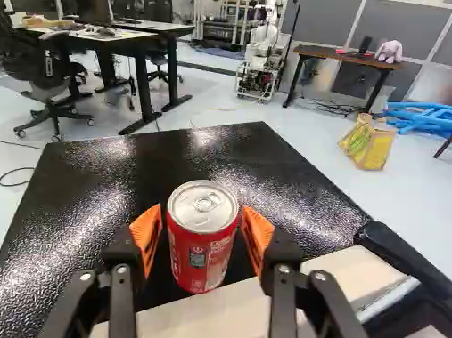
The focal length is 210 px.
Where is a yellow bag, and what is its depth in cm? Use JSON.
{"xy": [366, 142], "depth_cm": 172.4}
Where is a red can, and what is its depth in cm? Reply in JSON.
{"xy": [202, 213], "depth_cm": 15.9}
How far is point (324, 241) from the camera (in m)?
0.270
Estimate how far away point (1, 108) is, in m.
2.246
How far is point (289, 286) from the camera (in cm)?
11.3
